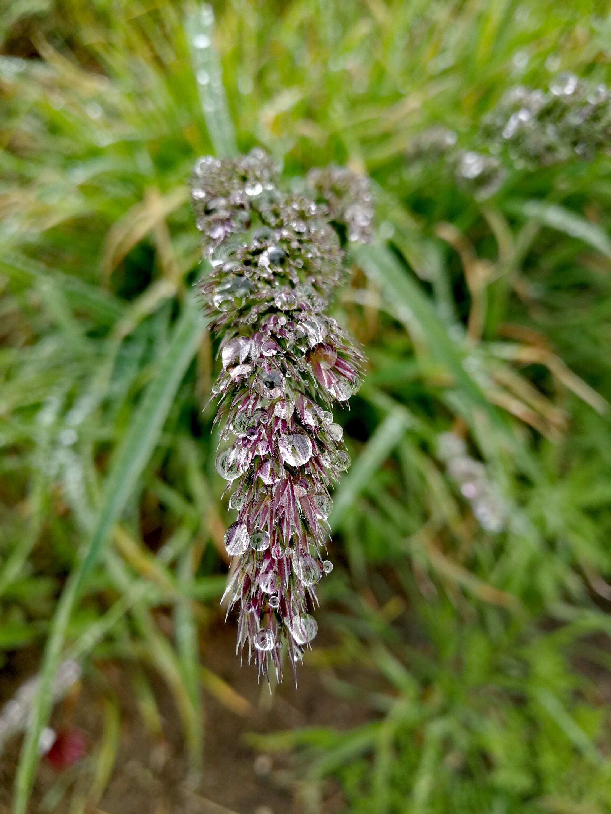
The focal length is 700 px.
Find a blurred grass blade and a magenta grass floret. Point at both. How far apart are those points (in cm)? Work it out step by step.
Blurred grass blade: at (189, 660), depth ≈ 15.4 cm
Magenta grass floret: at (277, 381), depth ≈ 7.6 cm
Difference across the image ≈ 6.3 cm
Depth difference = 15.4 − 7.6 = 7.8 cm
Distance = √(difference across the image² + depth difference²) = √(6.3² + 7.8²) = 10.0 cm
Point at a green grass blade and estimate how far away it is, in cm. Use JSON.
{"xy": [367, 464], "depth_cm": 15.7}
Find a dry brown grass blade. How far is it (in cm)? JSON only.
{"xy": [471, 275], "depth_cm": 17.9}
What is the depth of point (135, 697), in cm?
17.2
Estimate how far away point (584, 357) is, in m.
0.20
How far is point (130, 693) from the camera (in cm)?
17.2
